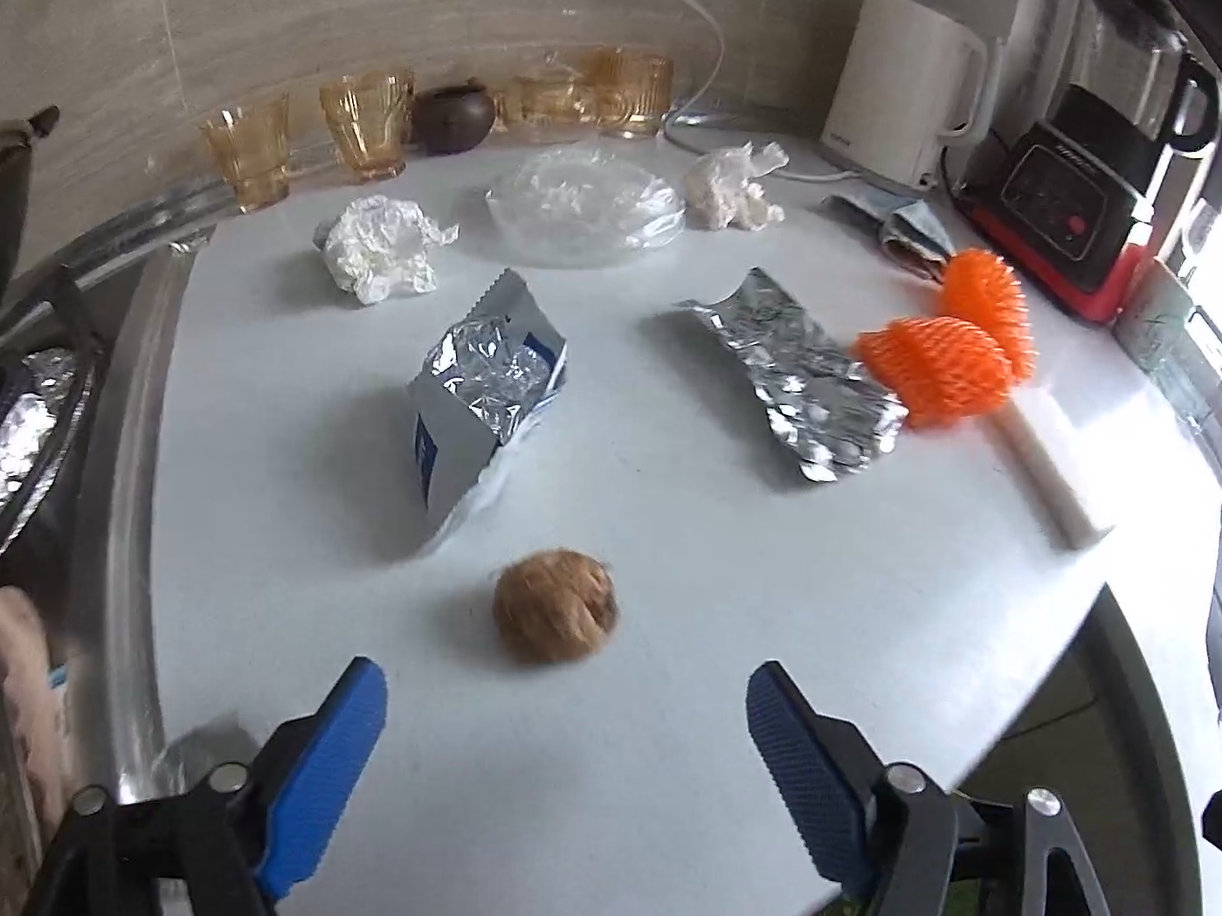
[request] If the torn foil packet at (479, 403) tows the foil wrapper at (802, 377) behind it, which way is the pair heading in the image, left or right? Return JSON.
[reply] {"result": "left"}
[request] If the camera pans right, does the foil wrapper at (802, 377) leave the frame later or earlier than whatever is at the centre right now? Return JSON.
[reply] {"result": "later"}
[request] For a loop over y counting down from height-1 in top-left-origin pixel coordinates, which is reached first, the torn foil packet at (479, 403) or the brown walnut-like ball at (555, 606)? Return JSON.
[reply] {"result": "the brown walnut-like ball"}
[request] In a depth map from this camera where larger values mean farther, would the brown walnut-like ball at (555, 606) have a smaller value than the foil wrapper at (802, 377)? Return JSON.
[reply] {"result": "yes"}
